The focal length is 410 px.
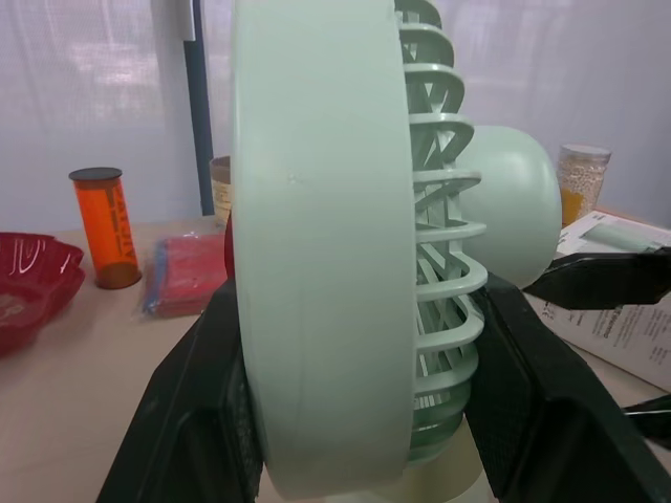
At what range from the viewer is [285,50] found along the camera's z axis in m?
0.061

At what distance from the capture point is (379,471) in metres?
0.066

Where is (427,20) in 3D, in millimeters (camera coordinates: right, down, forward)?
(18, -46, 82)

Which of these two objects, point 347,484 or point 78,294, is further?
point 78,294

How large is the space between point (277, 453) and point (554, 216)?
88 millimetres

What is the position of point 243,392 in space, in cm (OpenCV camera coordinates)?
(-1.4, 2.1, 6.1)

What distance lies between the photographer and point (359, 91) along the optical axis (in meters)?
0.060

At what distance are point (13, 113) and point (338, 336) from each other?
77.3 cm

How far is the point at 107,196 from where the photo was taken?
0.415 meters

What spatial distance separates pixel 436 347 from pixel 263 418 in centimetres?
2.8

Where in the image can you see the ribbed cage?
(453, 232)

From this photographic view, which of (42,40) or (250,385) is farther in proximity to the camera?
(42,40)

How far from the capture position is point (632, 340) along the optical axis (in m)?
0.363

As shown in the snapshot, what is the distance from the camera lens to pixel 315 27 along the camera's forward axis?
6.2cm

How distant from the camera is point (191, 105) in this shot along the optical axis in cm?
68.5

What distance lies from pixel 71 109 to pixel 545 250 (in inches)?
29.42

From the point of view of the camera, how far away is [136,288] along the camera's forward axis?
1.462 feet

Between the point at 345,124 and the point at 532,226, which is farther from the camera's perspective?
the point at 532,226
